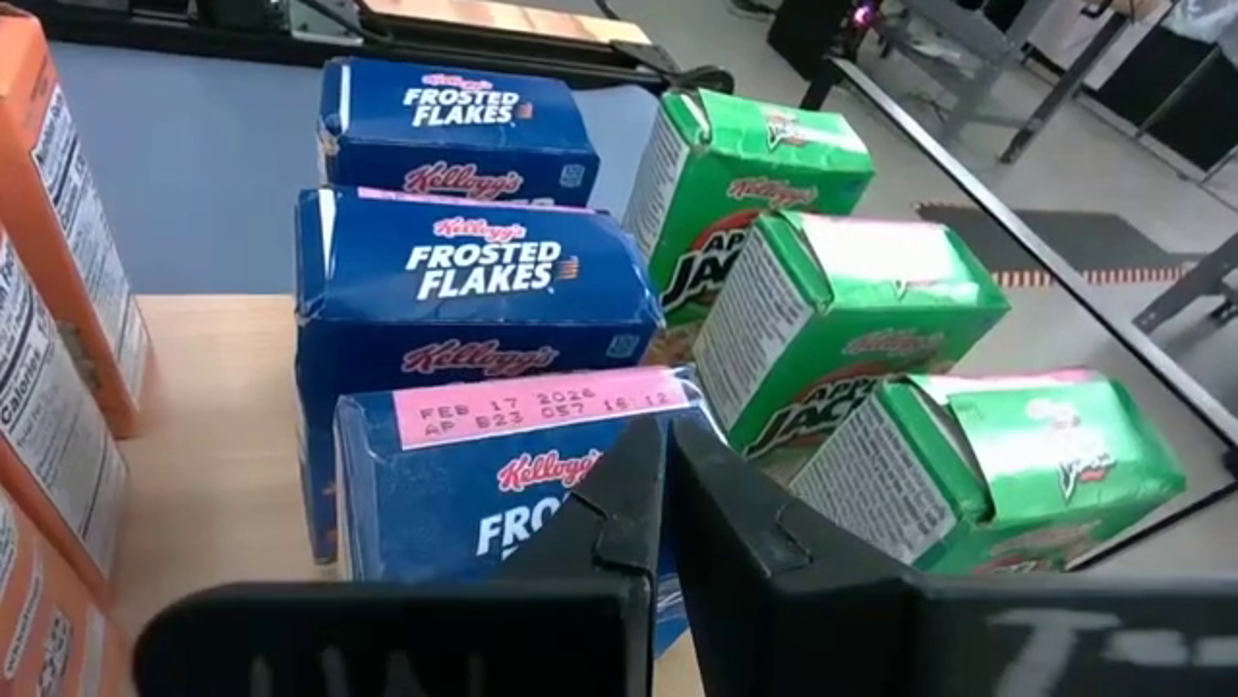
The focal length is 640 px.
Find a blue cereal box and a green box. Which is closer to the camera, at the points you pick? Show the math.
Blue cereal box: pixel (445, 132), depth: about 16.6 cm
Green box: pixel (987, 473), depth: about 13.1 cm
Depths: 13.1 < 16.6
Closer: green box
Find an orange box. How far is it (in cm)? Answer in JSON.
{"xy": [53, 219], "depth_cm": 15.3}
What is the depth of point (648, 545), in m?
0.065
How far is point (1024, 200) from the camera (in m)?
2.930
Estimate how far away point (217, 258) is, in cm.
32.9
